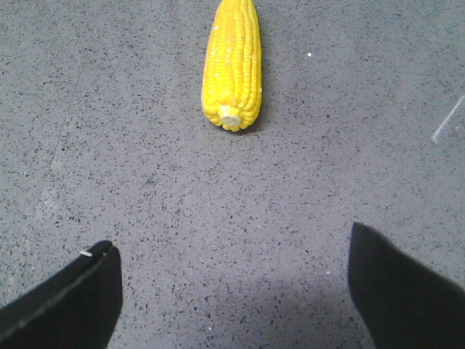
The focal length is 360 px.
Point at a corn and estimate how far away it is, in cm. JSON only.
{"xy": [231, 89], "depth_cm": 28.4}
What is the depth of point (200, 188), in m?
0.29
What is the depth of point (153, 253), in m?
0.26
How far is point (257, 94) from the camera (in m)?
0.30
